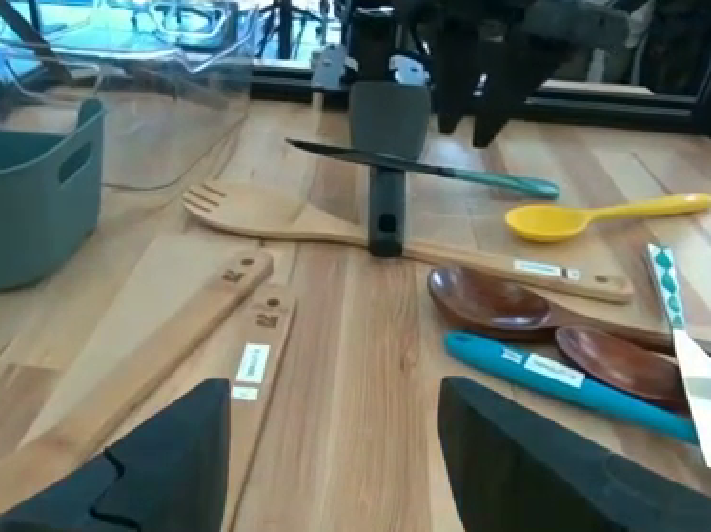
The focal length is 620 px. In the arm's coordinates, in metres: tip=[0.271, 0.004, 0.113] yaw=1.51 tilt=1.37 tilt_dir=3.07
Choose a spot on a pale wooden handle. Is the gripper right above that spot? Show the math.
Pale wooden handle: at (609, 288)
Spot straight below the gripper: below the picture
Error right in the picture ≈ 0.195 m
Error up in the picture ≈ 0.245 m
Picture right, in the arm's axes = (cos(yaw), sin(yaw)) = (cos(1.51), sin(1.51)) = (0.061, 0.998)
Picture up, in the arm's axes = (-sin(yaw), cos(yaw)) = (-0.998, 0.061)
Move = error right × picture right + error up × picture up = 0.195 × (0.061, 0.998) + 0.245 × (-0.998, 0.061) = (-0.233, 0.210) m
New position = tip + move = (0.271, 0.004) + (-0.233, 0.210) = (0.038, 0.214) m
Length of the move = √((-0.233)² + 0.210²) = 0.314 m
Lined up (within 0.02 m)? 0.314 ≥ 0.02, so no
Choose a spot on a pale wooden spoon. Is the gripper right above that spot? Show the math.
Pale wooden spoon: at (244, 208)
Spot straight below the gripper: below the picture
Error right in the picture ≈ -0.035 m
Error up in the picture ≈ 0.345 m
Picture right, in the arm's axes = (cos(yaw), sin(yaw)) = (cos(1.51), sin(1.51)) = (0.061, 0.998)
Picture up, in the arm's axes = (-sin(yaw), cos(yaw)) = (-0.998, 0.061)
Move = error right × picture right + error up × picture up = -0.035 × (0.061, 0.998) + 0.345 × (-0.998, 0.061) = (-0.346, -0.014) m
New position = tip + move = (0.271, 0.004) + (-0.346, -0.014) = (-0.075, -0.010) m
Length of the move = √((-0.346)² + (-0.014)²) = 0.346 m
Lined up (within 0.02 m)? 0.346 ≥ 0.02, so no
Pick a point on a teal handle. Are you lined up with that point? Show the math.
Teal handle: at (485, 355)
Spot straight below the gripper: below the picture
Error right in the picture ≈ 0.097 m
Error up in the picture ≈ 0.171 m
Picture right, in the arm's axes = (cos(yaw), sin(yaw)) = (cos(1.51), sin(1.51)) = (0.061, 0.998)
Picture up, in the arm's axes = (-sin(yaw), cos(yaw)) = (-0.998, 0.061)
Move = error right × picture right + error up × picture up = 0.097 × (0.061, 0.998) + 0.171 × (-0.998, 0.061) = (-0.165, 0.107) m
New position = tip + move = (0.271, 0.004) + (-0.165, 0.107) = (0.106, 0.111) m
Length of the move = √((-0.165)² + 0.107²) = 0.197 m
Lined up (within 0.02 m)? 0.197 ≥ 0.02, so no
